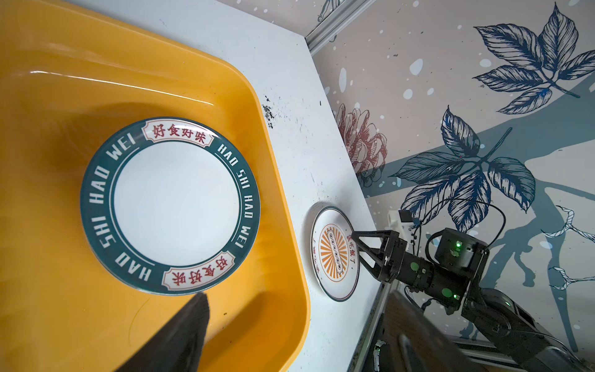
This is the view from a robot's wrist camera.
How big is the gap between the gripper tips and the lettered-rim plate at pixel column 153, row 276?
16.4 cm
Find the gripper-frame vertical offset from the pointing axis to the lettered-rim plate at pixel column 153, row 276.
7.1 cm down
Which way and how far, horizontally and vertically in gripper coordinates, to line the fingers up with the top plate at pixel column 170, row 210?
13.6 cm left, 4.0 cm down
